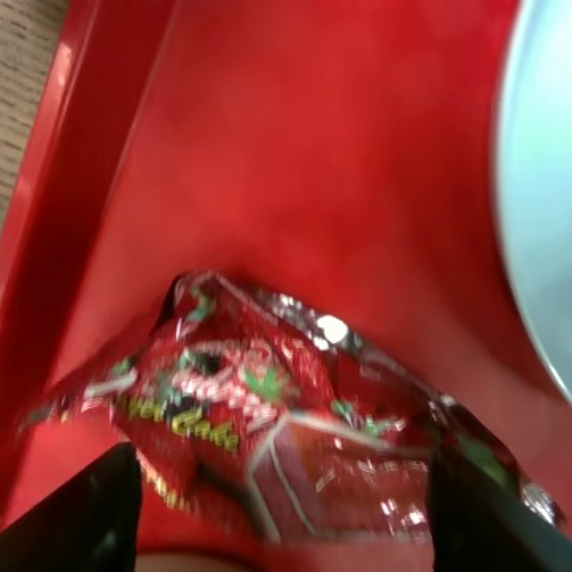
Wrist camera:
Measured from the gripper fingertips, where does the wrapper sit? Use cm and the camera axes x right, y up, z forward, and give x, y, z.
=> [0.0, 0.3, 1.9]
